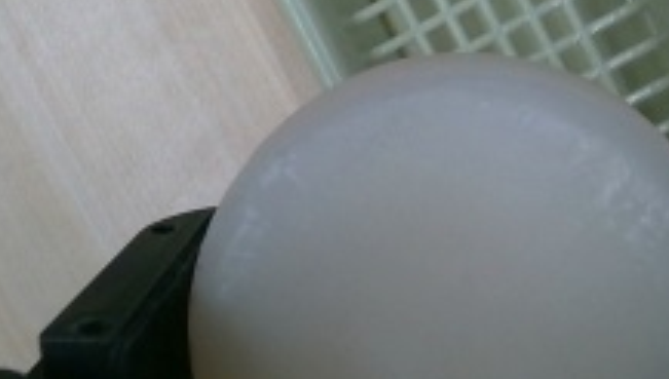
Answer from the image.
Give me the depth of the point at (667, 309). 2.8 inches.
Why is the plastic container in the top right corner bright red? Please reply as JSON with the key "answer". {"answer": "It isn't bright red; it is pale green."}
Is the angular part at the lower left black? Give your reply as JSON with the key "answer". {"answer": "yes"}
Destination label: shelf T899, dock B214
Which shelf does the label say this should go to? It should go to shelf T899.
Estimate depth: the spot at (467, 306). 2.8 inches.
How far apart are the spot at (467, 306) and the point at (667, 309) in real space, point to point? 0.9 inches.
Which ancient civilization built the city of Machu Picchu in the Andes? Machu Picchu was built by the Inca.
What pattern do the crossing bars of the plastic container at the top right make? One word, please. Grid
